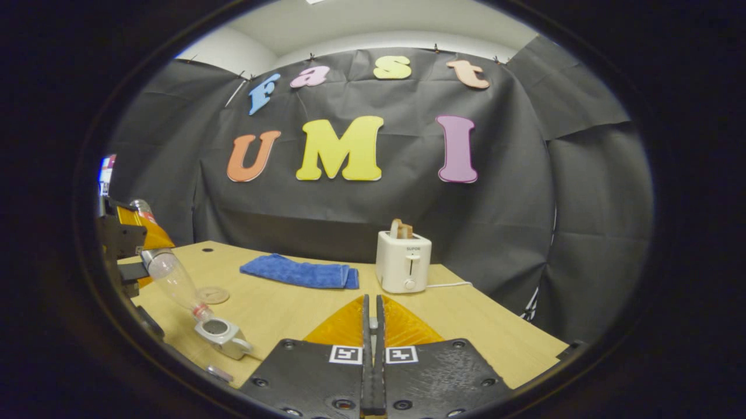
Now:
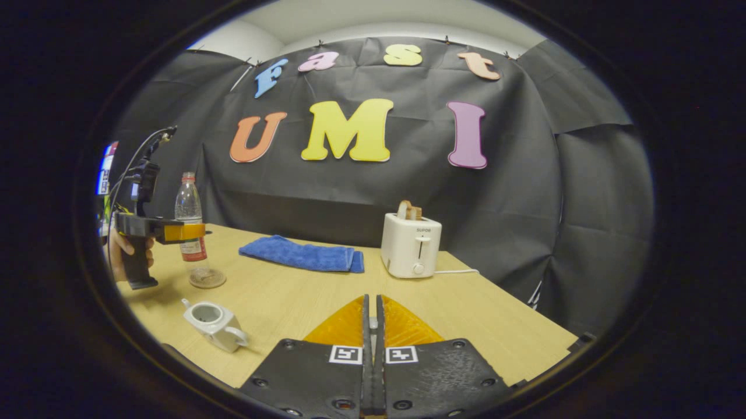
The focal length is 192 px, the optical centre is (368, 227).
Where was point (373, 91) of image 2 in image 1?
[364, 107]
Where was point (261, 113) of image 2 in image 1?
[256, 131]
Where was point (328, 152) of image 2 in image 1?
[322, 172]
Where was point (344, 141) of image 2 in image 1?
[337, 161]
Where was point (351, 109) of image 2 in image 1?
[342, 128]
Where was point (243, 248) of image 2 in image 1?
[244, 267]
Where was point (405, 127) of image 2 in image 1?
[396, 144]
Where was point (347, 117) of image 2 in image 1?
[339, 136]
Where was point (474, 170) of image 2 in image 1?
[464, 184]
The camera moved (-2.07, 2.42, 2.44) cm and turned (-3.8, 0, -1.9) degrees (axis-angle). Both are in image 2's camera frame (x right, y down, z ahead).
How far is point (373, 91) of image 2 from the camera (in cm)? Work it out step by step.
Match in image 1: (364, 107)
Lens distortion: too large to triangulate
Estimated depth ≈ 59.2 cm
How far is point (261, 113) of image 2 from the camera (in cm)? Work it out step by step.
Match in image 1: (256, 131)
Lens distortion: too large to triangulate
Estimated depth ≈ 68.1 cm
